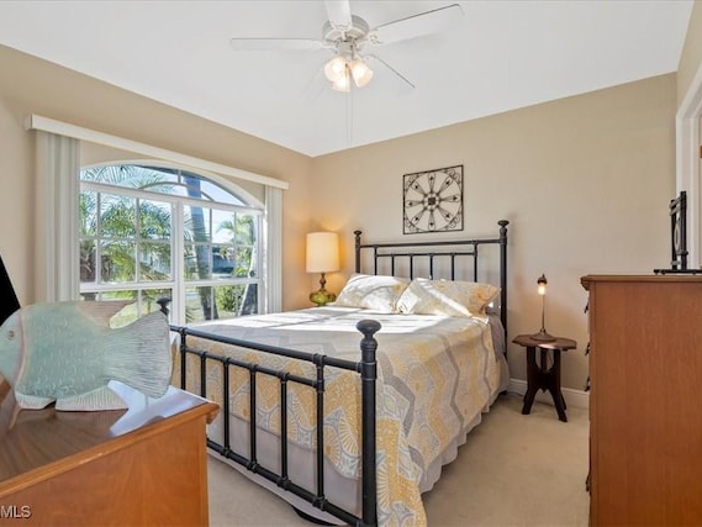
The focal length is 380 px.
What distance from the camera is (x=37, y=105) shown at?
7.81ft

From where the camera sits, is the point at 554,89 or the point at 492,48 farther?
the point at 554,89

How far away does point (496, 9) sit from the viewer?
7.24ft

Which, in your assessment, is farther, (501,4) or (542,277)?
(542,277)

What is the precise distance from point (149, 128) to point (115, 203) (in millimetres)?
653

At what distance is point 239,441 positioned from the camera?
192cm

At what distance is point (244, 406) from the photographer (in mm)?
1852

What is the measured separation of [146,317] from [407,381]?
3.85ft

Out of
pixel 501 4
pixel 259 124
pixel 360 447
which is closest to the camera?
pixel 360 447

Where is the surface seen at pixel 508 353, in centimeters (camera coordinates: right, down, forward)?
(136, 78, 331)

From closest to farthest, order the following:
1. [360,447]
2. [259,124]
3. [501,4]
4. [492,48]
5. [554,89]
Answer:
[360,447], [501,4], [492,48], [554,89], [259,124]

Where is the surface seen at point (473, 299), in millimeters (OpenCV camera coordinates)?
(942, 278, 2970)

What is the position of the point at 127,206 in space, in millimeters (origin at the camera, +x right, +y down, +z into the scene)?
(-1762, -446, 2940)

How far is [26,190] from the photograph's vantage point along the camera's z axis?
7.70 feet

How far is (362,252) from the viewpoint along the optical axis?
4.22m

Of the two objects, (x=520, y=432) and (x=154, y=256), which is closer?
(x=520, y=432)

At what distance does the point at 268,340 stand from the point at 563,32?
2594 mm

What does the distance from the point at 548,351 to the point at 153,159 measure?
11.4 ft

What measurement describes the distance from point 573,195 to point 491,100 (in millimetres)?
1023

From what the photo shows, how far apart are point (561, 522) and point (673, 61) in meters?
2.97

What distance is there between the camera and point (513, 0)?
2.14 m

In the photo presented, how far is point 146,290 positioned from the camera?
3048mm

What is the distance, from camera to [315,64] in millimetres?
2789
